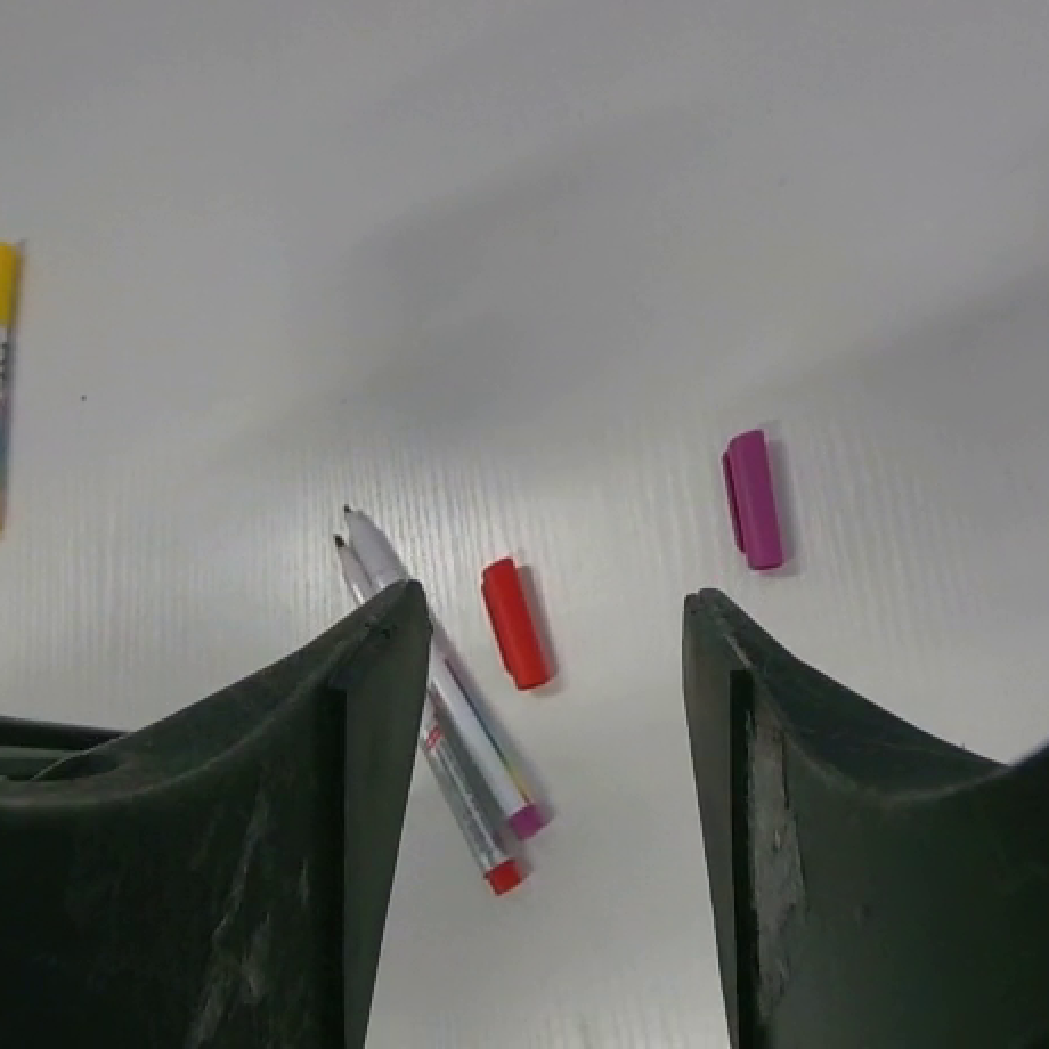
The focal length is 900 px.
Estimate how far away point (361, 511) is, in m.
0.324
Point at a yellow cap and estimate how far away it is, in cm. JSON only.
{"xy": [3, 261], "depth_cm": 41.5}
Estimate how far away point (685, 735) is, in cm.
27.0
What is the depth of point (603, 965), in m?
0.262
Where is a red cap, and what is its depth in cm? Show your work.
Pixel: (523, 660)
Endpoints: (494, 564), (534, 687)
Apparent size = sqrt((534 - 494)^2 + (687 - 564)^2) = 129 px
Real size: about 4.2 cm
Depth = focal length * real size / apparent size = 900 * 4.2 / 129 = 29.3 cm
